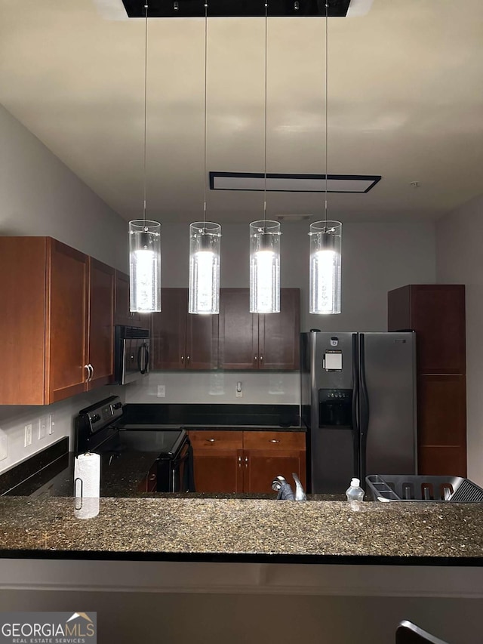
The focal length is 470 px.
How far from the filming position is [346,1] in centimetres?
151

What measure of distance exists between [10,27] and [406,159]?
225 centimetres

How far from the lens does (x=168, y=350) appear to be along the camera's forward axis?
445cm

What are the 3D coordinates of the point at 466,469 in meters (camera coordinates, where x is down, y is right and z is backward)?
(1.24, 1.89, -3.92)

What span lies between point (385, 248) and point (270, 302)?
11.8 ft

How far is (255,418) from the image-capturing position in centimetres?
461

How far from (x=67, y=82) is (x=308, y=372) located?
9.51 ft

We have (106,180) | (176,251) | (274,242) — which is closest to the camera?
(274,242)

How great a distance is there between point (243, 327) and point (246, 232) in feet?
3.25

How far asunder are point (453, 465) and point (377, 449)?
2.19 feet

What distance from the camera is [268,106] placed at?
2277 millimetres

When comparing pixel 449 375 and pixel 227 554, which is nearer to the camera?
pixel 227 554

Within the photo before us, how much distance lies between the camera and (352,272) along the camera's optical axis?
4727 mm

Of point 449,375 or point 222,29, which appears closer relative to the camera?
point 222,29

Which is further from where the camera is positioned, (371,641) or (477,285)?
(477,285)

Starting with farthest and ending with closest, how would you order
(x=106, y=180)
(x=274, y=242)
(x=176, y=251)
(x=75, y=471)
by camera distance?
(x=176, y=251) → (x=106, y=180) → (x=75, y=471) → (x=274, y=242)

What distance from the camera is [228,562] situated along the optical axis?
1.12m

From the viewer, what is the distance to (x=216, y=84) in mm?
2074

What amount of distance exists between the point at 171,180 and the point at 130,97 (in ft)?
3.89

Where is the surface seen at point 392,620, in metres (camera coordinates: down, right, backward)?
(0.78, 0.39, -1.21)

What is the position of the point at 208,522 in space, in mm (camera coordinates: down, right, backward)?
(546, -90, -1274)

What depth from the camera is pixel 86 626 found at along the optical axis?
1223mm

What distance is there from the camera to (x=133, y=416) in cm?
468
